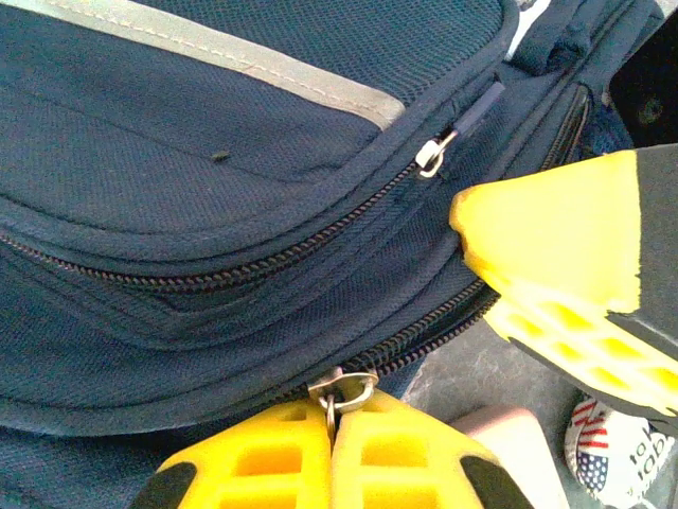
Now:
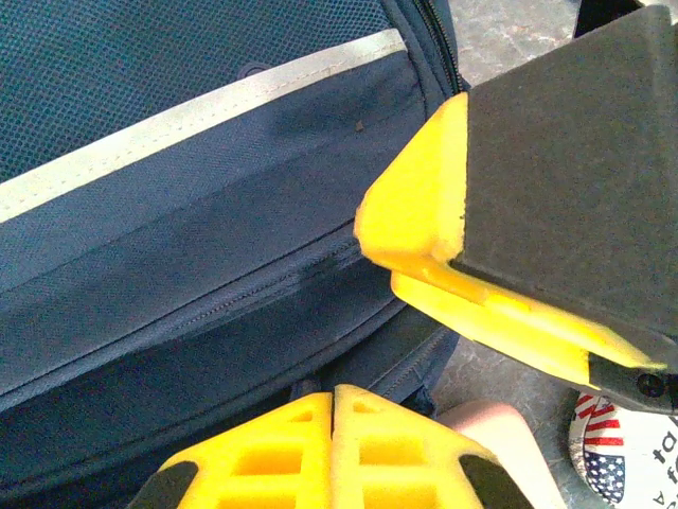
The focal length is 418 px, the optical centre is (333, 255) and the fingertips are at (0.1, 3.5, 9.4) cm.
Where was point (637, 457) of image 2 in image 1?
[617, 458]
